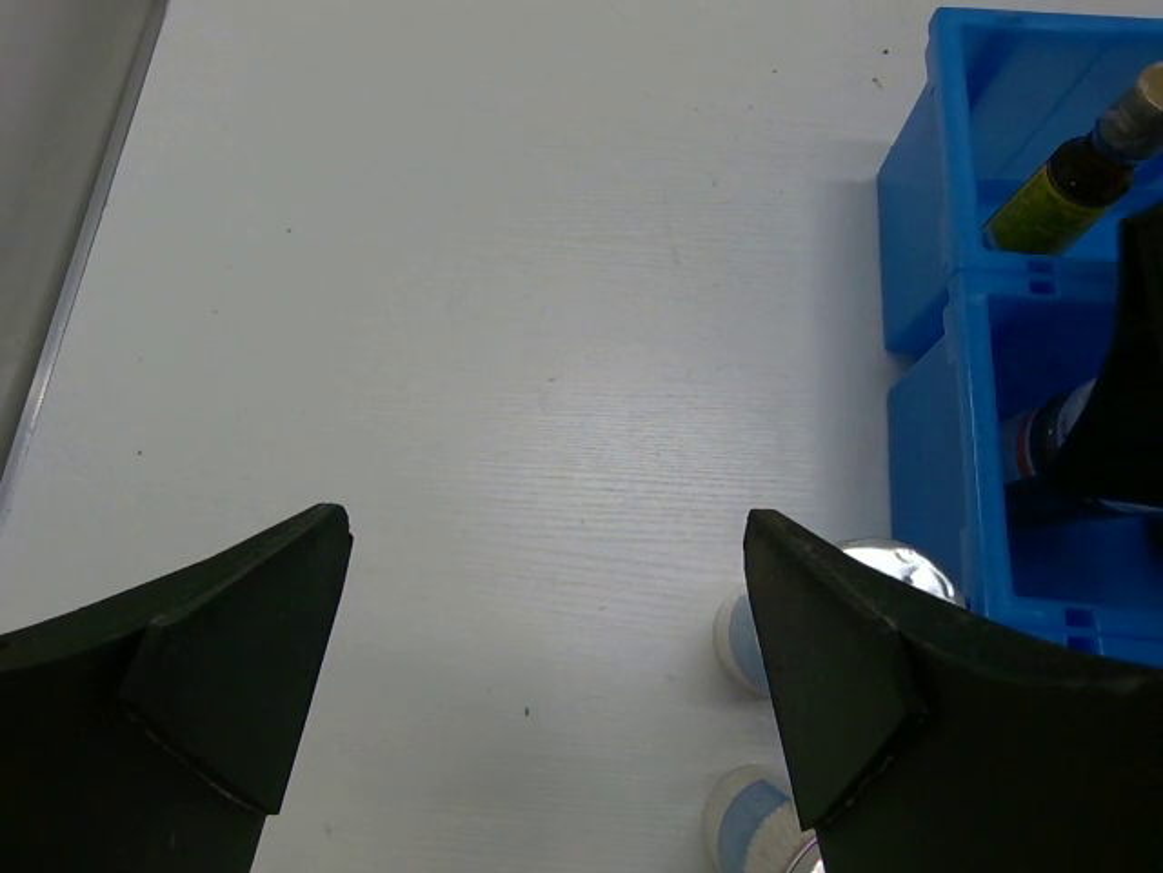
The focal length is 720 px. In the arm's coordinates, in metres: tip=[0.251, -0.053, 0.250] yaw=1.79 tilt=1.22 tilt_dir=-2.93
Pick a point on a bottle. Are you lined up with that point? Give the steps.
Bottle: pixel (1087, 171)
Spot straight below the gripper: (550, 625)
Offset right in the picture ≈ 0.244 m
Offset up in the picture ≈ 0.191 m
Picture right, in the arm's axes = (cos(yaw), sin(yaw)) = (cos(1.79), sin(1.79)) = (-0.217, 0.976)
Picture up, in the arm's axes = (-sin(yaw), cos(yaw)) = (-0.976, -0.217)
Move = offset right * picture right + offset up * picture up = 0.244 * (-0.217, 0.976) + 0.191 * (-0.976, -0.217) = (-0.239, 0.197) m
Target = tip + move = (0.251, -0.053) + (-0.239, 0.197) = (0.012, 0.144) m
Distance to move = sqrt((-0.239)^2 + 0.197^2) = 0.310 m
Lined up (within 0.02 m)? 0.310 >= 0.02, so no
